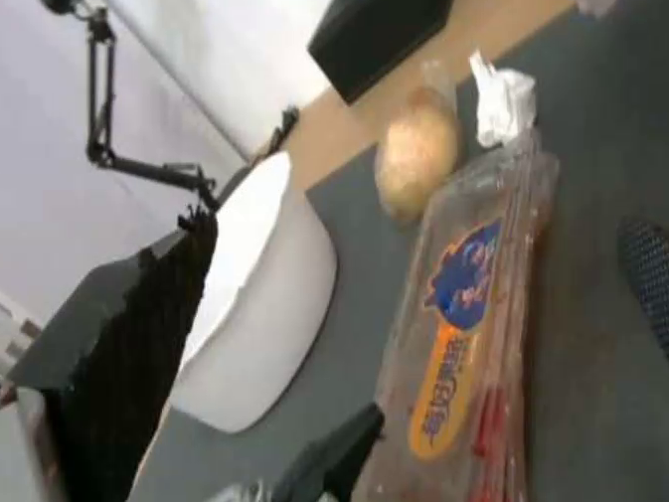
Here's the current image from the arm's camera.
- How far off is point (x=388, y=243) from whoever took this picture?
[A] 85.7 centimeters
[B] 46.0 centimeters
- [B] 46.0 centimeters
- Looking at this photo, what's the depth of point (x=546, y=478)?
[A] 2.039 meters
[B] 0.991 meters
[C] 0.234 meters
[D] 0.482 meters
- [C] 0.234 meters
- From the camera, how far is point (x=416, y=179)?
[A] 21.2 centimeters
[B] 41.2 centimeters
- [B] 41.2 centimeters
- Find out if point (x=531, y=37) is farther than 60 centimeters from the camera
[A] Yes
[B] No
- [B] No
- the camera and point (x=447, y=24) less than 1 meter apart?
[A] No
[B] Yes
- [B] Yes
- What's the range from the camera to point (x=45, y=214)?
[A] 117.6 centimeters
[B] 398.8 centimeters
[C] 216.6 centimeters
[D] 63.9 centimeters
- [A] 117.6 centimeters
